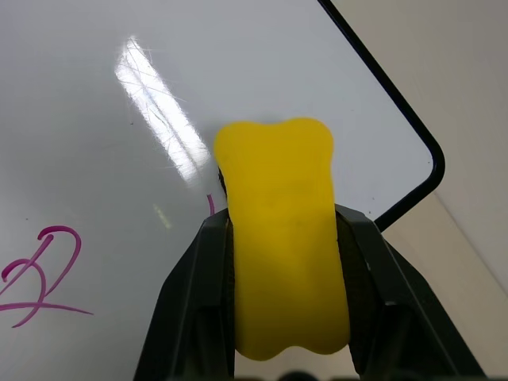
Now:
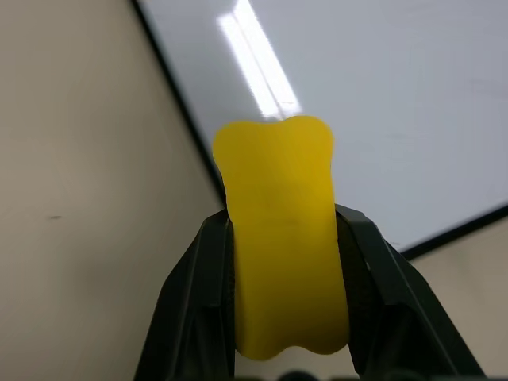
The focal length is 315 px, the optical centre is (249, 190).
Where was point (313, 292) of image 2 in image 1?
moved
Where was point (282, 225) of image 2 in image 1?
moved
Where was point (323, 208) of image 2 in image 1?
moved
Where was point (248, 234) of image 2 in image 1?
moved
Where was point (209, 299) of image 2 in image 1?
on the gripper
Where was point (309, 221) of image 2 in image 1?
moved
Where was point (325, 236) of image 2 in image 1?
moved
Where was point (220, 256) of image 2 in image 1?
on the gripper
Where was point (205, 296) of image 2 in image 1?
on the gripper
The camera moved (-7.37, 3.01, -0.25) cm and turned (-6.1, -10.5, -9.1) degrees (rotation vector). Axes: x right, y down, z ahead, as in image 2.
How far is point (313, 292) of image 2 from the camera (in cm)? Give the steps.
In image 1: it moved, so can't triangulate
Depth by eye ≈ 7.6 cm
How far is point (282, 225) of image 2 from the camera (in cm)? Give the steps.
In image 1: it moved, so can't triangulate
Depth by eye ≈ 8.1 cm
